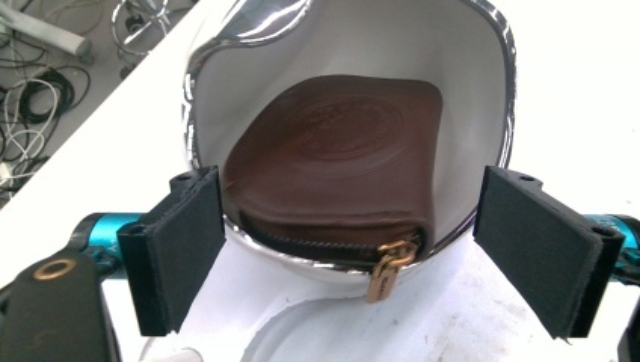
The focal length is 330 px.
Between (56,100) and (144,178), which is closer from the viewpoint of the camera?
(144,178)

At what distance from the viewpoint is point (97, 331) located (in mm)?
48

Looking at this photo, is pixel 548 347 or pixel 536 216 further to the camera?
pixel 548 347

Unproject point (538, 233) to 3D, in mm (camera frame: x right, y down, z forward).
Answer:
(52, 12, 78)

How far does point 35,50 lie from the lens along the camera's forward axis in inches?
48.64

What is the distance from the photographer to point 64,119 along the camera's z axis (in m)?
1.106

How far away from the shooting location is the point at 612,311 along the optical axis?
162 millimetres

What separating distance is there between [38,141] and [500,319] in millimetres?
1400

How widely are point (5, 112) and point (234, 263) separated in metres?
1.463

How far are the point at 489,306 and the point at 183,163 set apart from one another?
21.4 centimetres

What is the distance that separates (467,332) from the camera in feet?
0.552

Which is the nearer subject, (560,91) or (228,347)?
(228,347)

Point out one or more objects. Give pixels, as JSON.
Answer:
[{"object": "brown leather zip pouch", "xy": [332, 151]}, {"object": "shiny white-lined bowl", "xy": [501, 91]}]

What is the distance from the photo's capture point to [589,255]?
2.55 inches

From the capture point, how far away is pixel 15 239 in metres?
0.235

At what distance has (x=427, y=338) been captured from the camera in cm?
17.0

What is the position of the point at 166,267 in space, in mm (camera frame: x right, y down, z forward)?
(-33, 19, 71)

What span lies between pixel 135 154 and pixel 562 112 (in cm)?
29.1
